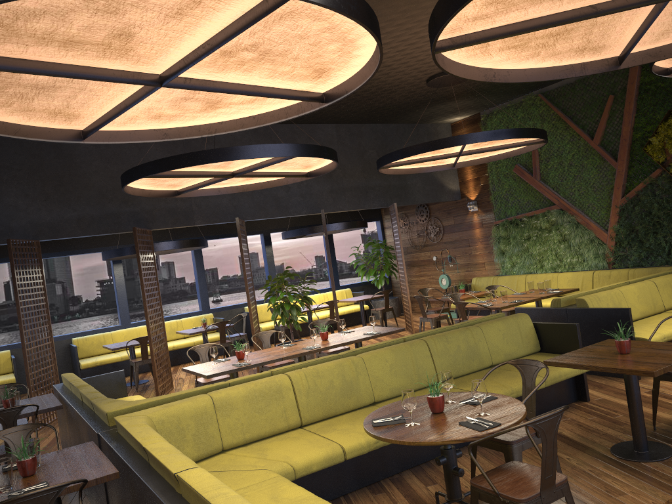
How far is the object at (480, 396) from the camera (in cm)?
351.6
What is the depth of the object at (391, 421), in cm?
364.5
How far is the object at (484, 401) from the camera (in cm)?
381.9
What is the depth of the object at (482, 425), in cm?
335.6
